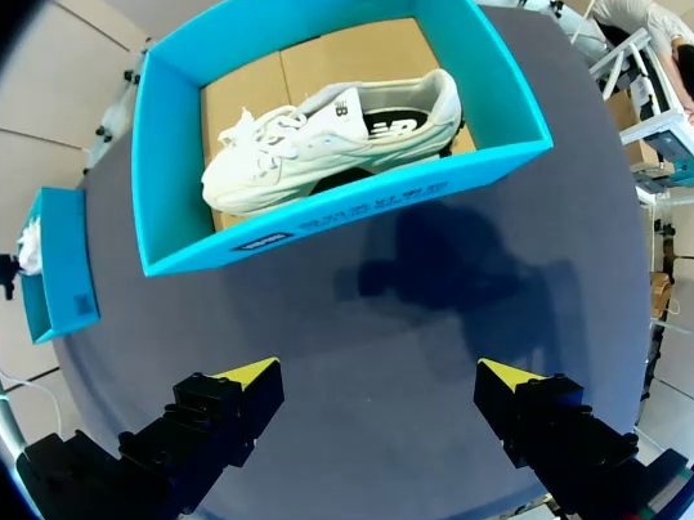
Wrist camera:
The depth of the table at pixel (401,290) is 0.313 metres.
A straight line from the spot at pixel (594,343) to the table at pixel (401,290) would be 0.332 metres long.
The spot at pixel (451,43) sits 0.230 metres from the camera.
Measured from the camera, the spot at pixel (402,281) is 0.312 metres away.
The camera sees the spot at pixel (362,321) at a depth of 0.321 metres.
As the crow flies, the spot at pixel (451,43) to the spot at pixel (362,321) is 0.363 metres.
